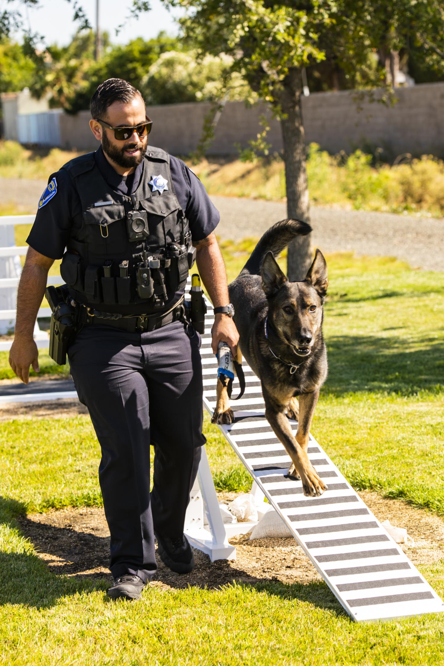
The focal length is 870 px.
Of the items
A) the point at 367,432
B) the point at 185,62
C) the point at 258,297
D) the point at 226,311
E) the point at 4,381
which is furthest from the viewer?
the point at 185,62

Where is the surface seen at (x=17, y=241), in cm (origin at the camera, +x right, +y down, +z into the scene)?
(-448, -200, 1884)

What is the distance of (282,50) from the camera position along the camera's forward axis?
860 cm

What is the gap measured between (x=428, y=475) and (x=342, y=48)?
6.37m

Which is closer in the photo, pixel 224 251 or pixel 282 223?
pixel 282 223

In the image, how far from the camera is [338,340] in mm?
10023

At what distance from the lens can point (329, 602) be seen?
392 cm

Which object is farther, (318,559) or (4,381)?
(4,381)

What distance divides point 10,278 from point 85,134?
30545 millimetres

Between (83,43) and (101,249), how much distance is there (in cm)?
5259

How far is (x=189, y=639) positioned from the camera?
139 inches

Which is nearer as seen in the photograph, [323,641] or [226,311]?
[323,641]

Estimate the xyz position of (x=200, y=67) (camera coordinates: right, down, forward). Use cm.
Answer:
(-85, -1030, 3329)

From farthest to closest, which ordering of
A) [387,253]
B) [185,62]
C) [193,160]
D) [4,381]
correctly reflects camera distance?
[185,62] > [387,253] > [193,160] > [4,381]

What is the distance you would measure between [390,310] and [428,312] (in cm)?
54

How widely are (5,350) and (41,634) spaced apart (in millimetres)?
4810

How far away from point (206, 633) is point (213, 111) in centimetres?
796

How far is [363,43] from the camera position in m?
10.1

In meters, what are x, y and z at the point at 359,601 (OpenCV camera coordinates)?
(0.58, 1.13, 3.71)

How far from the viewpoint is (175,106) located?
32537mm

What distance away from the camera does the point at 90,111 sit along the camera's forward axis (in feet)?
12.5

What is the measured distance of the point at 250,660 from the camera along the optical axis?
3357 mm

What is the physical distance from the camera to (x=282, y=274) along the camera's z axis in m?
4.20
